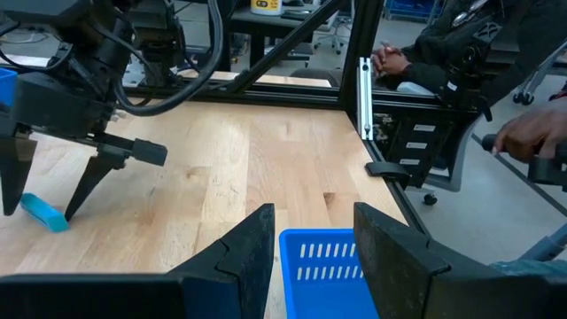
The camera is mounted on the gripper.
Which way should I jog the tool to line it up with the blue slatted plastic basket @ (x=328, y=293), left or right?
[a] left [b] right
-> [b] right
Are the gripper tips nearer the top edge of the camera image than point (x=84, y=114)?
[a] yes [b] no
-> [b] no
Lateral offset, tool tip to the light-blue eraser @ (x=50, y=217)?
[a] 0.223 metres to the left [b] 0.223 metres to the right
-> [a] 0.223 metres to the left
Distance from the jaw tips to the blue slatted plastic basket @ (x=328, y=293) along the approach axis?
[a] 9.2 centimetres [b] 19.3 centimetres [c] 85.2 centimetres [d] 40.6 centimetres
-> [a] 9.2 centimetres
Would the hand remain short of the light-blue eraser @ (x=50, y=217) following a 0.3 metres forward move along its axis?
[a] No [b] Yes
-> [a] No
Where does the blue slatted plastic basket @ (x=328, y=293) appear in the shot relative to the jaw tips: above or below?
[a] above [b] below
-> [b] below
